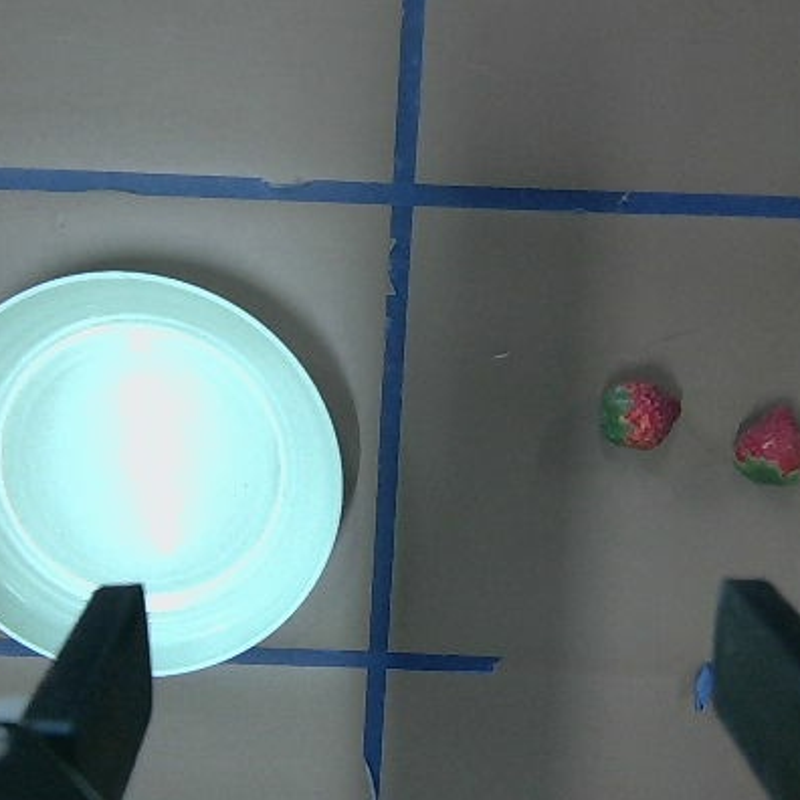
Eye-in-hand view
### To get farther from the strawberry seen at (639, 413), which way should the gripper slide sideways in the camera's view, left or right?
Left.

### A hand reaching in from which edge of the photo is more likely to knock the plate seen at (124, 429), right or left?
Left.

